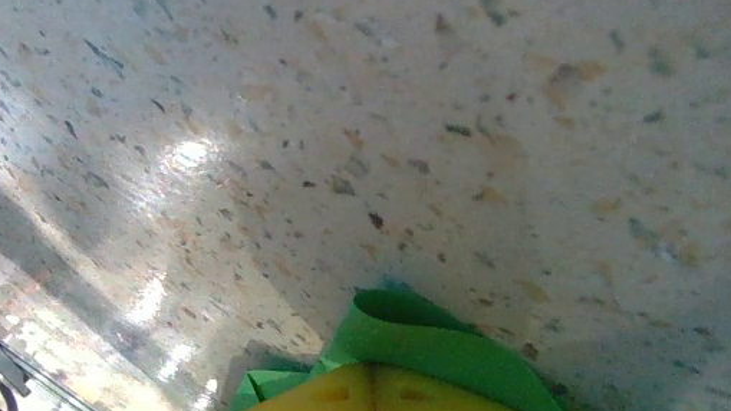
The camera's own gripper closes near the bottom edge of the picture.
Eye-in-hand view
To point the jaws dead-on at the green paper at (391, 328), how much should they move horizontally and vertically in the gripper's own frame in centimetres?
=> 0.2 right, then 2.0 up
